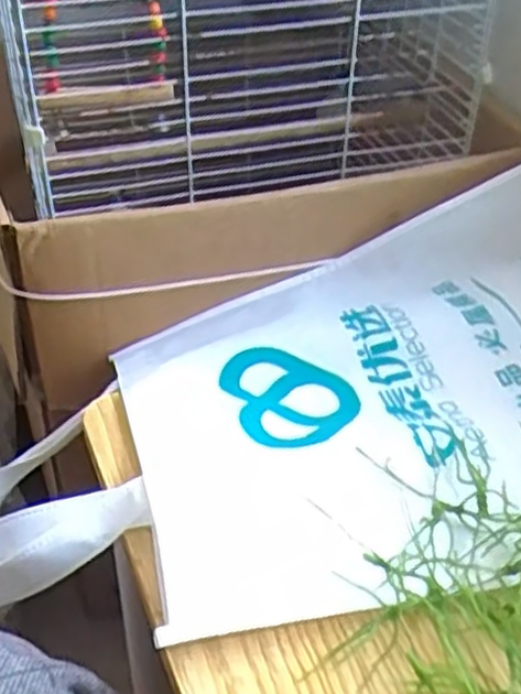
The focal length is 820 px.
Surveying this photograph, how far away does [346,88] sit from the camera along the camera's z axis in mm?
628

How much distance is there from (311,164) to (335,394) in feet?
0.773

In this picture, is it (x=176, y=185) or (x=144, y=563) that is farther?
(x=176, y=185)

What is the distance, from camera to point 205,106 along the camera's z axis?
599 millimetres

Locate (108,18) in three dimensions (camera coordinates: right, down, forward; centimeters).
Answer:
(-10.4, -22.5, 55.0)

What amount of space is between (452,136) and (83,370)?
35.5cm

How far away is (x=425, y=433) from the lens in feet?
1.538

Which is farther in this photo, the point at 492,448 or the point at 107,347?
the point at 107,347

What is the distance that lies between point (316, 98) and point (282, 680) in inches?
16.94

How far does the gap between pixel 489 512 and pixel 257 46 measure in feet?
1.208

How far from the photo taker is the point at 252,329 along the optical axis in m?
0.557

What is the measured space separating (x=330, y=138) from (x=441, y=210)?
0.357 ft

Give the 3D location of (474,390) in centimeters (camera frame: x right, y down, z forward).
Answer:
(13.2, 2.7, 50.9)

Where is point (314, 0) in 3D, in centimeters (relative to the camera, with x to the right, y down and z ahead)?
(3.9, -25.0, 58.4)

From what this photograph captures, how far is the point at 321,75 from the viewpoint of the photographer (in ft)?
2.023

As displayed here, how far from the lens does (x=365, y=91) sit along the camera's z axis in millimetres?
640

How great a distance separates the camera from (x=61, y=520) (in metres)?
0.428

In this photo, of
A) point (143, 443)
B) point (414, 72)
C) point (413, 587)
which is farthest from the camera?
point (414, 72)

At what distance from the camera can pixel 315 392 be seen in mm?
505

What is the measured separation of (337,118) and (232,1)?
5.12 inches

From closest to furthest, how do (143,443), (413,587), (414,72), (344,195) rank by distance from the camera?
(413,587)
(143,443)
(344,195)
(414,72)

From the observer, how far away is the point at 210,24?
0.562 meters

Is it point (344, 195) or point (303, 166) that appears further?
point (303, 166)
